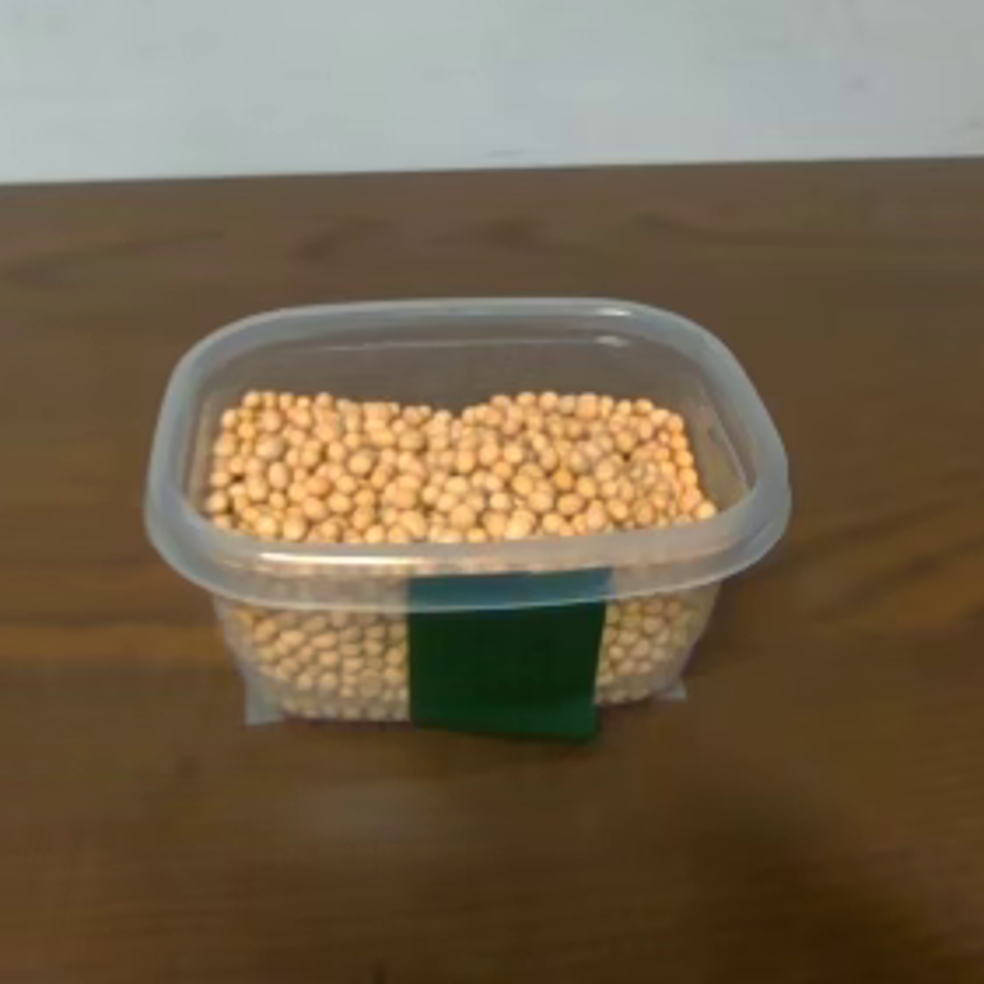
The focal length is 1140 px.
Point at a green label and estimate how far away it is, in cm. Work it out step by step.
Position in the image: (499, 653)
Endpoints: (411, 654), (597, 654)
Size in pixels = 597 - 411 = 186 px
Actual size ≈ 4.5 cm
Distance = focal length · actual size / size in pixels = 1140 · 4.5 / 186 = 27.6 cm
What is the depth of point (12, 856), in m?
0.271
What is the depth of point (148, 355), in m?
0.463
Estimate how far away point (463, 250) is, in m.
0.537
